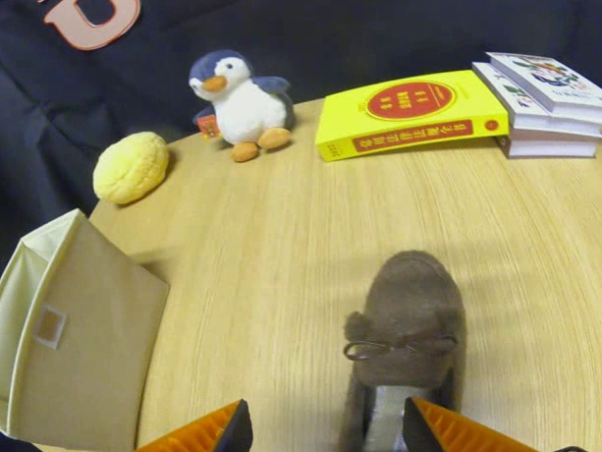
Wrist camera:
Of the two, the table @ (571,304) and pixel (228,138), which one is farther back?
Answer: pixel (228,138)
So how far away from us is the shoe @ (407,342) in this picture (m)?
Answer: 0.190 metres
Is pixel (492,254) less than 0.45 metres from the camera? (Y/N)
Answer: Y
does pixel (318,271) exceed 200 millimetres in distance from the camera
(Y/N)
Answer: Y
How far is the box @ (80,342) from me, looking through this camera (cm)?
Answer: 24.5 centimetres
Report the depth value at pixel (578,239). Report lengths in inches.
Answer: 10.2 inches
